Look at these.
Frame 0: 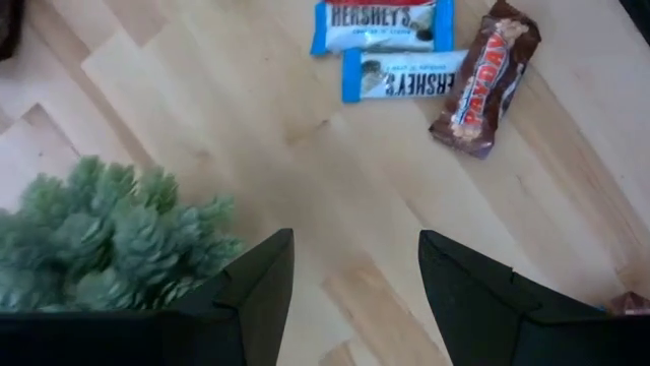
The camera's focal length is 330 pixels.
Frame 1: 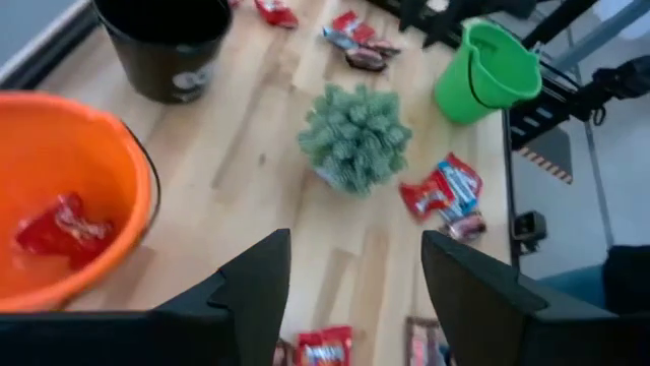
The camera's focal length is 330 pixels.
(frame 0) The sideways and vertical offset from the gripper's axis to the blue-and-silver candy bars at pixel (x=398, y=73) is 3.6 centimetres right and 5.1 centimetres up.
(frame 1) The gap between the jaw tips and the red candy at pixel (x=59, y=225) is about 34.5 centimetres.
